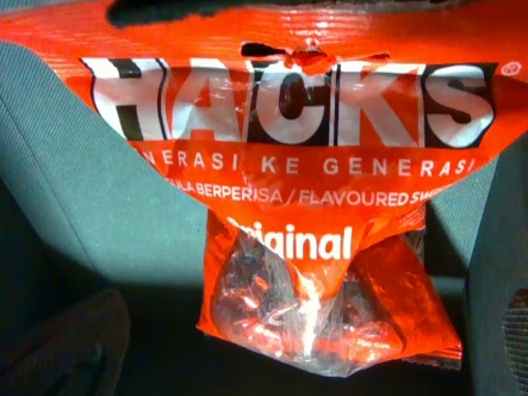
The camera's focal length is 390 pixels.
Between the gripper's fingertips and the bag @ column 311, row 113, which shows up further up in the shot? The bag @ column 311, row 113.
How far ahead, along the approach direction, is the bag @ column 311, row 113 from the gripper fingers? 1.0 cm.
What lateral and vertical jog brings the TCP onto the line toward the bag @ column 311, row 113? Left by 0.1 cm and up by 4.9 cm.
